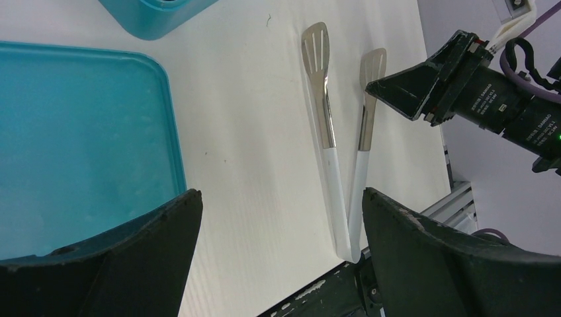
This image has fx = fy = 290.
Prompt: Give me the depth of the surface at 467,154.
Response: 610 millimeters.

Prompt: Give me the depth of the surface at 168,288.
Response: 105 millimeters.

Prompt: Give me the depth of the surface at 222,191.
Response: 276 millimeters.

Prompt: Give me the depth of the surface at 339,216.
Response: 362 millimeters.

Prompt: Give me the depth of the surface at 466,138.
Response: 604 millimeters.

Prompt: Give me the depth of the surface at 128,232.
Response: 89 millimeters.

